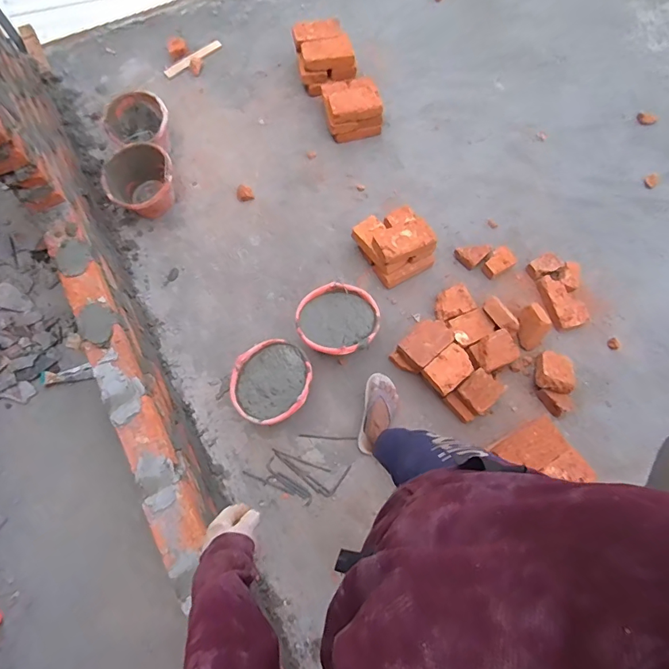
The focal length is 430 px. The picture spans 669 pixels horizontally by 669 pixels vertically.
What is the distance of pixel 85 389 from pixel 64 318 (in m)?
0.279

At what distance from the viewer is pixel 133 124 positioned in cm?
161.5

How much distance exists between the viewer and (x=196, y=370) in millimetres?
1443

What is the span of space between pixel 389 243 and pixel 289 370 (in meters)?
0.534

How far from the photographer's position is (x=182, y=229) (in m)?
1.600

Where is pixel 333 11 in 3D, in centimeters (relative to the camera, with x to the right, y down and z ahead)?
(-0.4, -135.5, 180.5)

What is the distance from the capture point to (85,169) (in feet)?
5.371

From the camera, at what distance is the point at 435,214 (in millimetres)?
1637

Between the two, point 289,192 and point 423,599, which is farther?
point 289,192

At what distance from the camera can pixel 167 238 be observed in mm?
1587

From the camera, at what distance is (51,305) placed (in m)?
1.511

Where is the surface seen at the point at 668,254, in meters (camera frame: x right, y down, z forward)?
(1.239, -0.298, 1.599)

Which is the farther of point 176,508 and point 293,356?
point 293,356

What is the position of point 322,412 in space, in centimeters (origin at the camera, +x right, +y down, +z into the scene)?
(-4.0, 25.0, 138.4)

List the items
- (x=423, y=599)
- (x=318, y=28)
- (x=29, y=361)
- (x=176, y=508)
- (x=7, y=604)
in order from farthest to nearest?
(x=318, y=28)
(x=29, y=361)
(x=7, y=604)
(x=176, y=508)
(x=423, y=599)

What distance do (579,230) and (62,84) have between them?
2.160 meters

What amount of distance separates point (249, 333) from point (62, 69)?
143.4cm

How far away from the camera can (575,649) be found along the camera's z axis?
0.184 meters

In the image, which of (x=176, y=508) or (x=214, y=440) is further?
(x=214, y=440)

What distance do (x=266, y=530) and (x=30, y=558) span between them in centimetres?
69.9

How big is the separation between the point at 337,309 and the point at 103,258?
76.9 centimetres

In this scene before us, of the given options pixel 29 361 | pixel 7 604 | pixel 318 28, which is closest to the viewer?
pixel 7 604

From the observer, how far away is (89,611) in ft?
4.103
